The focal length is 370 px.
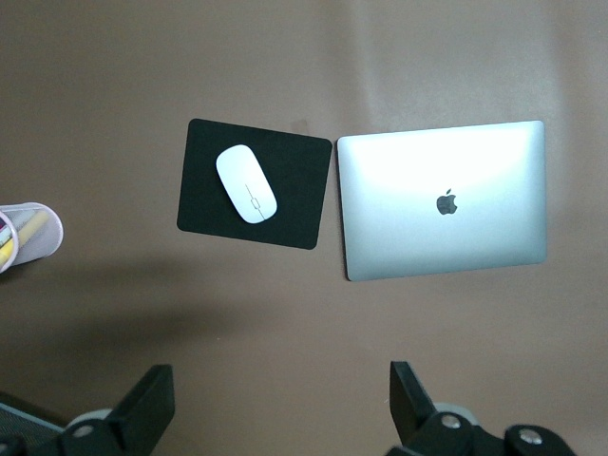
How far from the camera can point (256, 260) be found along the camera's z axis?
54.4 centimetres

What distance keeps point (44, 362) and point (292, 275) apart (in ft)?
1.309

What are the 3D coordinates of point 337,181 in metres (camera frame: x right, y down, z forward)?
(0.044, -0.073, 0.533)

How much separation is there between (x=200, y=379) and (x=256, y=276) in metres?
0.184

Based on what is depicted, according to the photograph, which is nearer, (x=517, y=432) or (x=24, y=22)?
(x=517, y=432)

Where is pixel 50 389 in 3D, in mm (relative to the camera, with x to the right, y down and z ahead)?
(-392, 242, 558)

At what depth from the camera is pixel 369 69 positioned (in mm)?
516

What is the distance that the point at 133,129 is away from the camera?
51.6 centimetres

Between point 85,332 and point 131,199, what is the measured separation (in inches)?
8.51

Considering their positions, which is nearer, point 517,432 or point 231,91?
point 517,432

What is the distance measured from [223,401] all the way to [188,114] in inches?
17.05

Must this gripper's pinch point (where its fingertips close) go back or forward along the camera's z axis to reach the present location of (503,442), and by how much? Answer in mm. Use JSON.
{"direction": "back", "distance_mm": 64}

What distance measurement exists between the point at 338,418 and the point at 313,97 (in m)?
0.489

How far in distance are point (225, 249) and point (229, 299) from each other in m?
0.076

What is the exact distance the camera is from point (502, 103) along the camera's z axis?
0.526 m

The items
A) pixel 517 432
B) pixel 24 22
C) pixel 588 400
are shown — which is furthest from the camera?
pixel 588 400

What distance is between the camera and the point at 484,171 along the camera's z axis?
53.2 centimetres

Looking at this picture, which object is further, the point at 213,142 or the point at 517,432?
the point at 213,142

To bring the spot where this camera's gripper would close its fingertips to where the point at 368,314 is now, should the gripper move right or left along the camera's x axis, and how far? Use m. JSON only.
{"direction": "right", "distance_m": 0.103}

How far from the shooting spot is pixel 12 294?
1.770 feet

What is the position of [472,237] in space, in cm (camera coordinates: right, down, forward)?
(24.5, 0.7, 54.3)

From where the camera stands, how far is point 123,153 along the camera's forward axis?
520 mm

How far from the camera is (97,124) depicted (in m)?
0.514

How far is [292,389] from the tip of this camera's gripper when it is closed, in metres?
0.445

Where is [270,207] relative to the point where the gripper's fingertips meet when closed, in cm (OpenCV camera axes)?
(-4.1, -9.7, 35.5)

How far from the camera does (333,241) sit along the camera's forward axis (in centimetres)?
54.3

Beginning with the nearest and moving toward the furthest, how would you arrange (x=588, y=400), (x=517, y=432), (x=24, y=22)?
(x=517, y=432)
(x=24, y=22)
(x=588, y=400)
